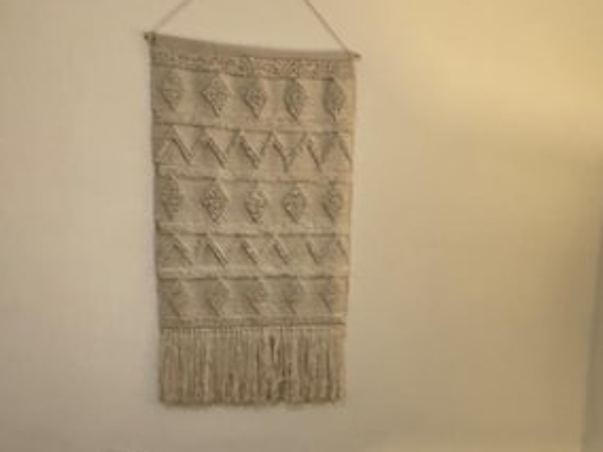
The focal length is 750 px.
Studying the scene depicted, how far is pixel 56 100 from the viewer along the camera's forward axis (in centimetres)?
275

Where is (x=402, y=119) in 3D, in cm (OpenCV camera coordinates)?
(40, -40, 300)

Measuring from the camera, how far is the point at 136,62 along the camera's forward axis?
2790 millimetres

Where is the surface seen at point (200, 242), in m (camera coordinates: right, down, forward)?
(-0.36, 0.07, 2.83)

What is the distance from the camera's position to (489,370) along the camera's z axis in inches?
124

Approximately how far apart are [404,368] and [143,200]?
1228 mm

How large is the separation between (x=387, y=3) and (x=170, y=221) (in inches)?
45.6

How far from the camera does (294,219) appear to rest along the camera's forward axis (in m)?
2.90

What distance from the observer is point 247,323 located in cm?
287

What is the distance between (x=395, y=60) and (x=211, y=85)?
0.72 meters

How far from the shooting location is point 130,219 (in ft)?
9.20

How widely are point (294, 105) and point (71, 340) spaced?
3.89 feet

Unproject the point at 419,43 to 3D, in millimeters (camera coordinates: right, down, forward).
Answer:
(463, -693, 3004)

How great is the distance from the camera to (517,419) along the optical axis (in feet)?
10.4

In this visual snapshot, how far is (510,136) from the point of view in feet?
10.2

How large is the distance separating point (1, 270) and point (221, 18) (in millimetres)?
1183

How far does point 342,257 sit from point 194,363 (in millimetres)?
699

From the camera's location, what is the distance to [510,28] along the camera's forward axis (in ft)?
10.1
